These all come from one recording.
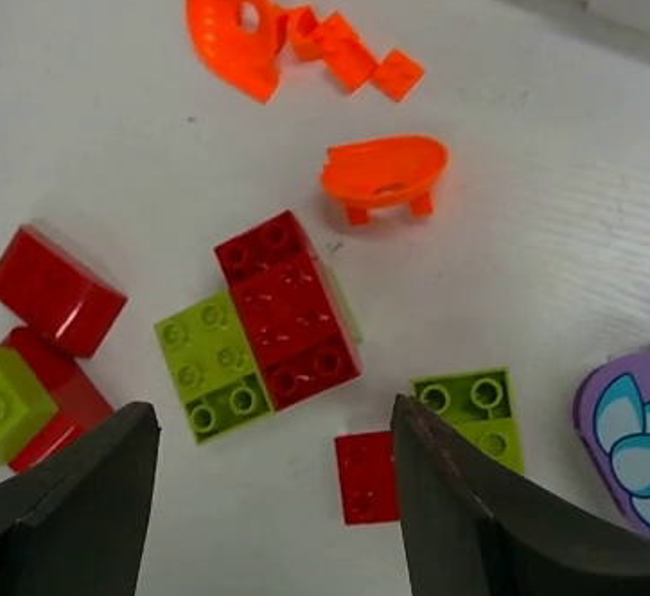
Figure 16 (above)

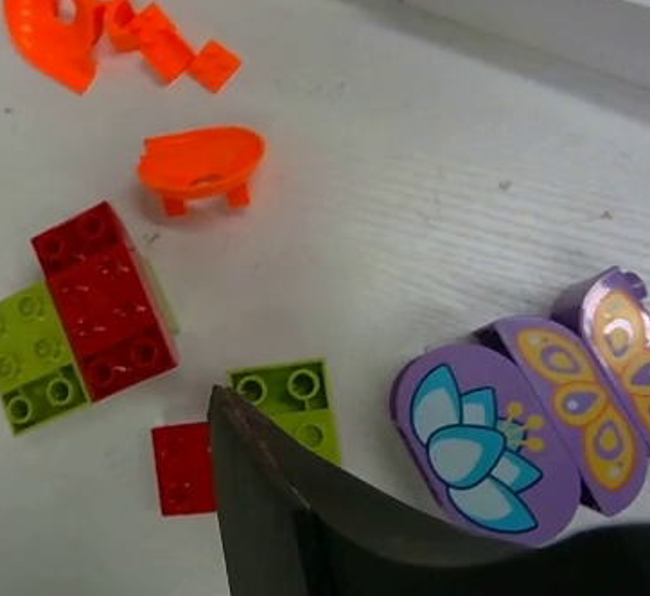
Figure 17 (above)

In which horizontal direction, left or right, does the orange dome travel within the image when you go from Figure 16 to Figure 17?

Left.

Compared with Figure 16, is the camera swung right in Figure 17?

Yes.

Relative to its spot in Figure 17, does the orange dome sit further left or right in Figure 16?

Right.

